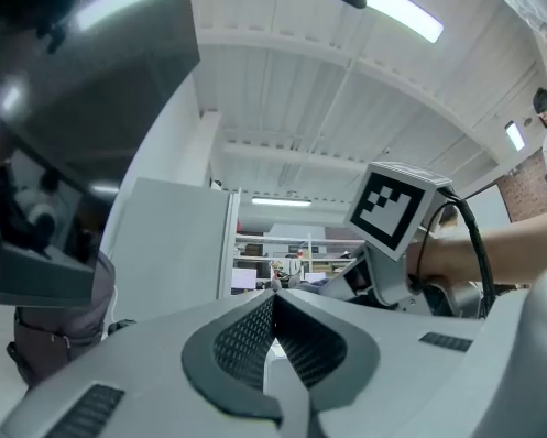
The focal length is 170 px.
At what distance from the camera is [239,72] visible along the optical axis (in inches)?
52.29

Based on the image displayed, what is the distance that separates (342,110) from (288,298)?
2.36 meters

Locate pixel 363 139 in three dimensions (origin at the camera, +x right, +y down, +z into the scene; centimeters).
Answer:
(139.9, -121.8, 220.3)

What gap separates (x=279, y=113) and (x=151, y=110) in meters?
1.97

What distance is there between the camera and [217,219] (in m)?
0.78

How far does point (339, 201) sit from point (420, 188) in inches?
177.29

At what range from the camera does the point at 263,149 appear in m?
2.41

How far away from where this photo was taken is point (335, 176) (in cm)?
315.7

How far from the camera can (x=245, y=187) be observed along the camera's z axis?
3648mm

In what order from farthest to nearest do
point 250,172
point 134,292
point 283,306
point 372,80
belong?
point 250,172, point 372,80, point 134,292, point 283,306

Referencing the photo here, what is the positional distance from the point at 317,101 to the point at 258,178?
1.95 metres

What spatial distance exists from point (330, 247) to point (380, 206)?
431.0cm

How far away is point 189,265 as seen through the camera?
67.5 centimetres

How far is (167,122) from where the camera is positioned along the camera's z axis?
3.226 feet

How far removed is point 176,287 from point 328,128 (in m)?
2.43

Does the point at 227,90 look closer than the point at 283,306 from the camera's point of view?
No

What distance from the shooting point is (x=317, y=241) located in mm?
3717

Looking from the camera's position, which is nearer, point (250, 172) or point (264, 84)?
point (264, 84)

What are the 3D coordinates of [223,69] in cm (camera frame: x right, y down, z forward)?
(-51.4, -152.5, 128.9)

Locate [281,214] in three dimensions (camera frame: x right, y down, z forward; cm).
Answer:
(19.1, -12.3, 411.7)

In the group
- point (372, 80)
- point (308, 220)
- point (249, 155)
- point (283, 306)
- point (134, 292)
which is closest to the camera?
point (283, 306)

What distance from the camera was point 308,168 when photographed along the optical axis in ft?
9.62

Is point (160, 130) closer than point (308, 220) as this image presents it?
Yes
